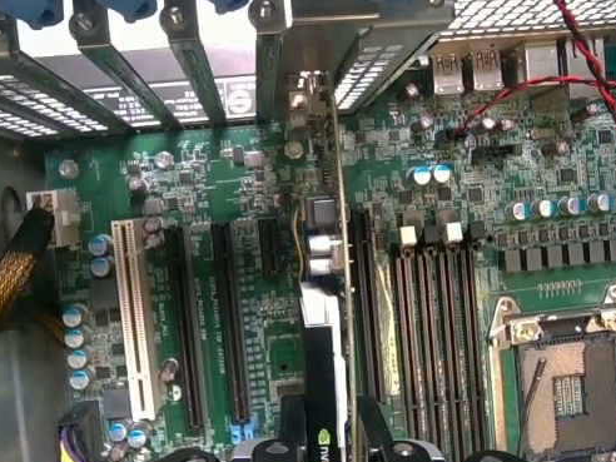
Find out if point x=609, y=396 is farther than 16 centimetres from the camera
Yes
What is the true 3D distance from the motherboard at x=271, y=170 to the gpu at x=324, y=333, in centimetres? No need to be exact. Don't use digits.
Eleven centimetres
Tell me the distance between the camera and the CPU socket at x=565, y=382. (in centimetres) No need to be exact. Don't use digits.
Twenty-four centimetres
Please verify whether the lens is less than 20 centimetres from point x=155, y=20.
Yes
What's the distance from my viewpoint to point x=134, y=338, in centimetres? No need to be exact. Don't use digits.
Twenty-one centimetres
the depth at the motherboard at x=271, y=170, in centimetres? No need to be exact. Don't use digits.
Twenty-two centimetres
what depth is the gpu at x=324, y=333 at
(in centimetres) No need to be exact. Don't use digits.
Thirteen centimetres
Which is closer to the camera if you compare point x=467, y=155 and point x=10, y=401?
Point x=10, y=401
